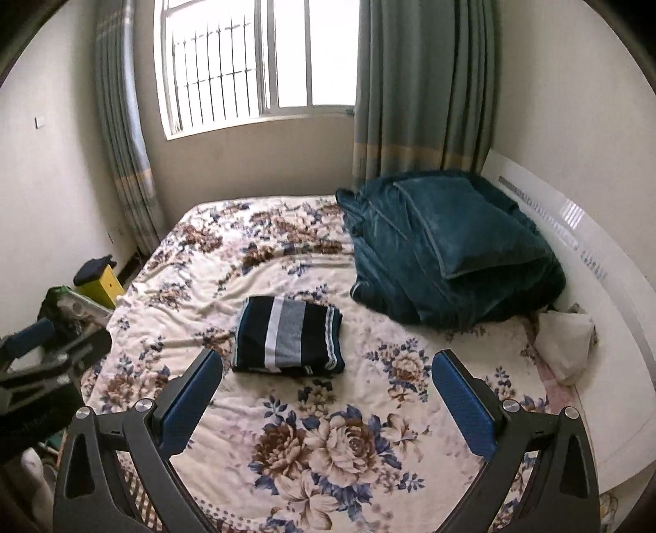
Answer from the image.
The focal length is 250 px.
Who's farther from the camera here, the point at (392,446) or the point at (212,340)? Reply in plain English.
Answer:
Of the two, the point at (392,446) and the point at (212,340), the farther is the point at (212,340).
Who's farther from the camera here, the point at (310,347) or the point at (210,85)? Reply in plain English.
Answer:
Of the two, the point at (310,347) and the point at (210,85), the farther is the point at (210,85).
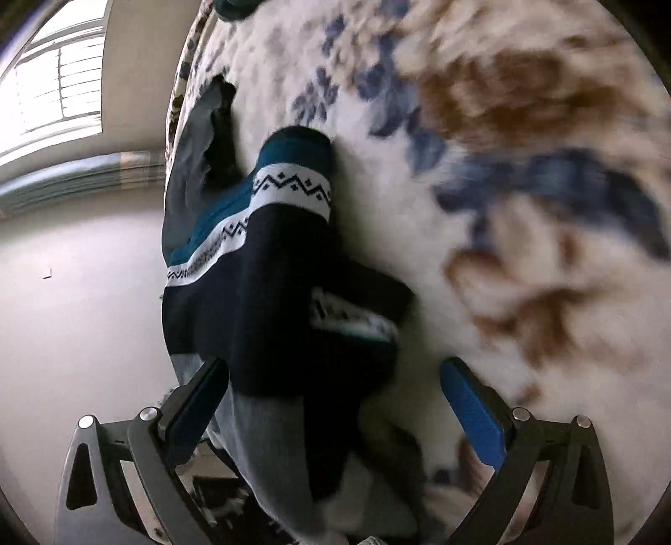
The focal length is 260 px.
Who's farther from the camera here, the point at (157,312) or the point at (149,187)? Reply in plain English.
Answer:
Of the two, the point at (157,312) and the point at (149,187), the farther is the point at (157,312).
